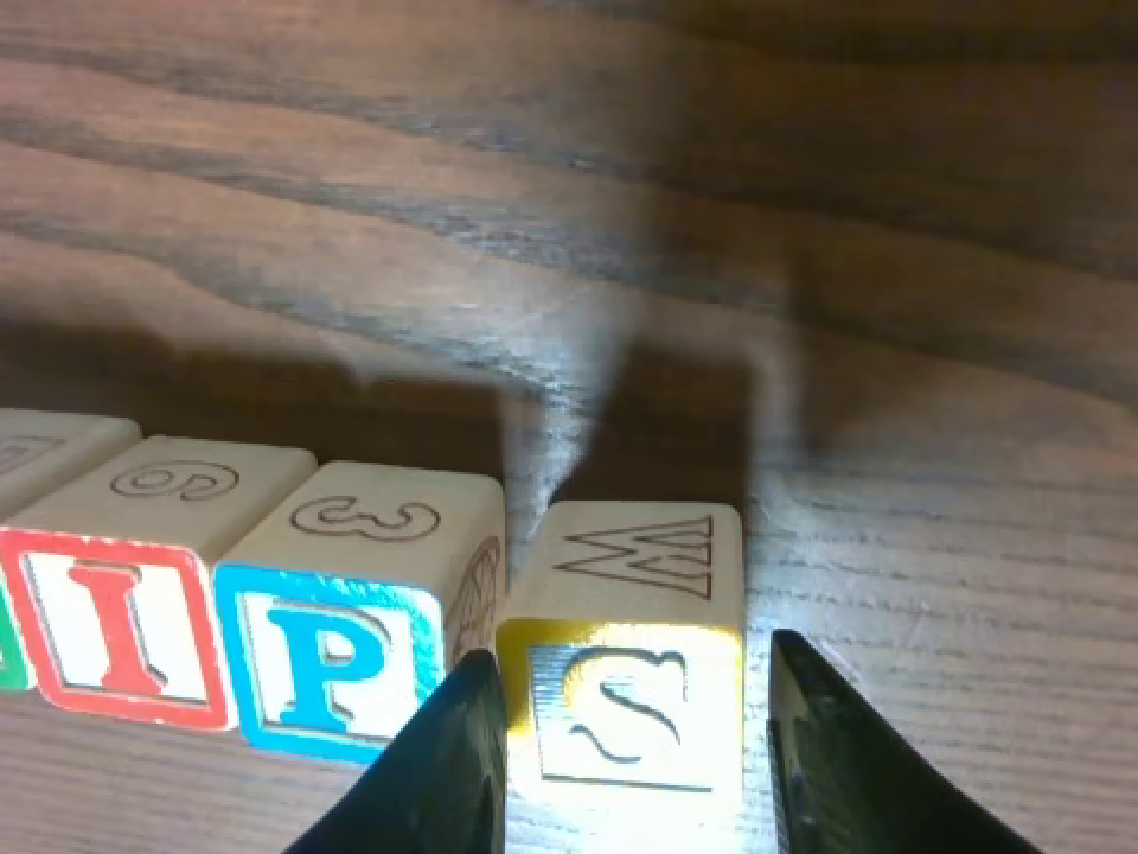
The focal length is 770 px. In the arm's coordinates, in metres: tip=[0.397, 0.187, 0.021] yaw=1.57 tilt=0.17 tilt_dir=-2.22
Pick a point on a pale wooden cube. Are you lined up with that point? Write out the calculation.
Pale wooden cube: at (112, 546)
Going straight down, the gripper lands at: (611, 705)
Gap right in the image: about -0.063 m
Gap up in the image: about 0.018 m
Image right, in the arm's axes = (cos(yaw), sin(yaw)) = (cos(1.57), sin(1.57)) = (0.001, 1.000)
Image up, in the arm's axes = (-sin(yaw), cos(yaw)) = (-1.000, 0.001)
Move = gap right * image right + gap up * image up = -0.063 * (0.001, 1.000) + 0.018 * (-1.000, 0.001) = (-0.018, -0.063) m
Target = tip + move = (0.397, 0.187) + (-0.018, -0.063) = (0.379, 0.124) m
Distance to move = sqrt((-0.018)^2 + (-0.063)^2) = 0.066 m
Lined up (within 0.02 m)? 0.066 >= 0.02, so no
